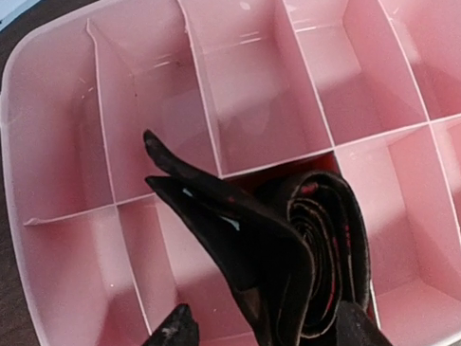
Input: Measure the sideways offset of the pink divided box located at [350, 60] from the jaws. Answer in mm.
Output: 65mm to the right.
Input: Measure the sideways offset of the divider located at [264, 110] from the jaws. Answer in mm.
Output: 3mm to the left.
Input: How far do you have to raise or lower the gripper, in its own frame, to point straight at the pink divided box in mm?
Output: 55mm up.
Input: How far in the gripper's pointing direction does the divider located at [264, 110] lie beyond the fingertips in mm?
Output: 160mm.
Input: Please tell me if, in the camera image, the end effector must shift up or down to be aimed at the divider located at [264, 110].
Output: Up.
